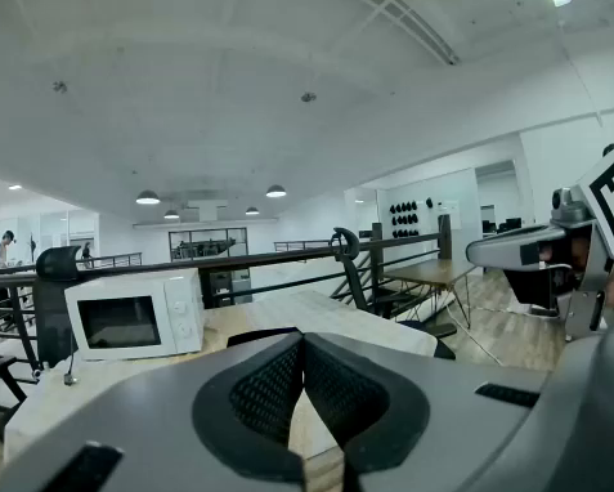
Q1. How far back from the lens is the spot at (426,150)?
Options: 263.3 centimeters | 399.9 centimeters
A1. 263.3 centimeters

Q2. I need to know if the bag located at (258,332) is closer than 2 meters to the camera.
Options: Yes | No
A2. Yes

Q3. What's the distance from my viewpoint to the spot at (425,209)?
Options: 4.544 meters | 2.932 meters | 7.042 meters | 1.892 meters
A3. 4.544 meters

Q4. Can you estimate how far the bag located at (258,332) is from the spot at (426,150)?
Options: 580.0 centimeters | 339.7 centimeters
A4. 339.7 centimeters

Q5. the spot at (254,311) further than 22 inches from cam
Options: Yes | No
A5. Yes

